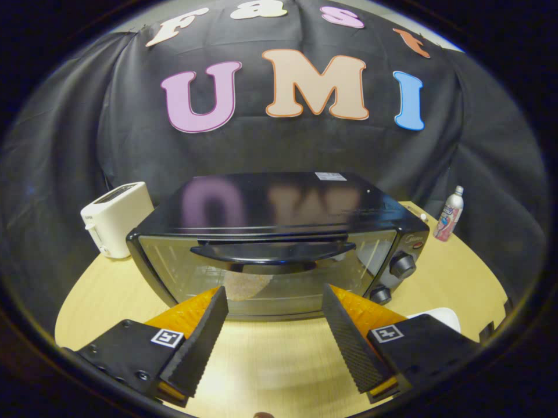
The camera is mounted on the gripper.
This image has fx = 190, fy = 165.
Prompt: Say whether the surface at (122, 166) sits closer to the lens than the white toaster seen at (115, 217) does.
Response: nope

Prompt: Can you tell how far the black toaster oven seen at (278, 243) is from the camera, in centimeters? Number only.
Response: 15.0

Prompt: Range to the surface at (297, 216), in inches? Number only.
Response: 7.1

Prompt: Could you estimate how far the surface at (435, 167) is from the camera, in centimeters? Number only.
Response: 61.1

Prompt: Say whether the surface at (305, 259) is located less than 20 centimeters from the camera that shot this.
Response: yep

